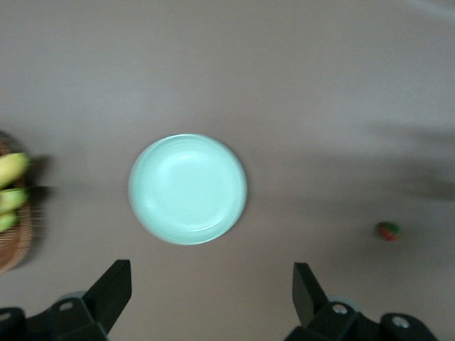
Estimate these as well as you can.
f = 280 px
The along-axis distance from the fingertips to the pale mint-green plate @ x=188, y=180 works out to 13.3 inches.
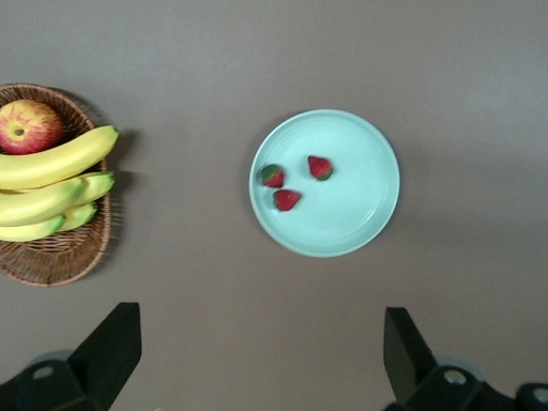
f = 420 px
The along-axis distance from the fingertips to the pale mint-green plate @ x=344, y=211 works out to 16.1 inches.
